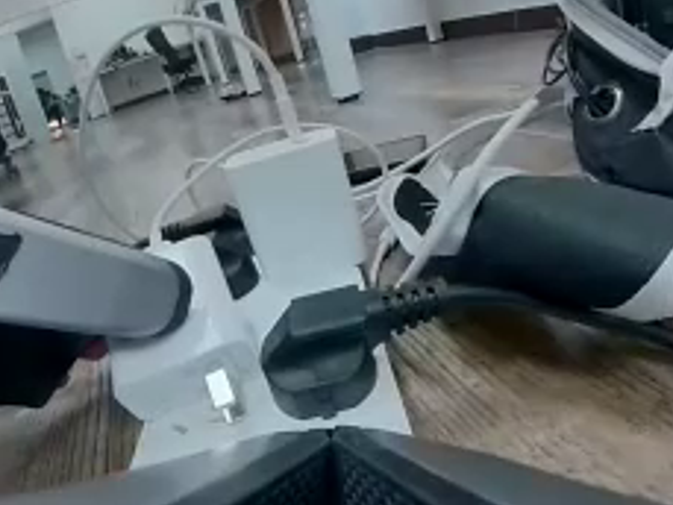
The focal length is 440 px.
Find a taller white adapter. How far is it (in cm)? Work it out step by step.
Pixel: (289, 183)
Edges: (248, 230), (347, 194)
Apparent span = √((347 - 248)² + (230 - 194)²) = 105 px
Physical span ≈ 4.8 cm
Distance from the camera = focal length × physical span / apparent span = 440 × 4.8 / 105 = 20.1 cm
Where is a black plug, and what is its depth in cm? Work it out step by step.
Pixel: (321, 371)
Edges: (298, 299), (371, 357)
Apparent span = √((371 - 298)² + (357 - 299)²) = 93 px
Physical span ≈ 3.1 cm
Distance from the camera = focal length × physical span / apparent span = 440 × 3.1 / 93 = 14.7 cm
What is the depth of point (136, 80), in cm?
547.2
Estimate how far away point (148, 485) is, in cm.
7.2
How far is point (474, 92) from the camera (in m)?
0.699
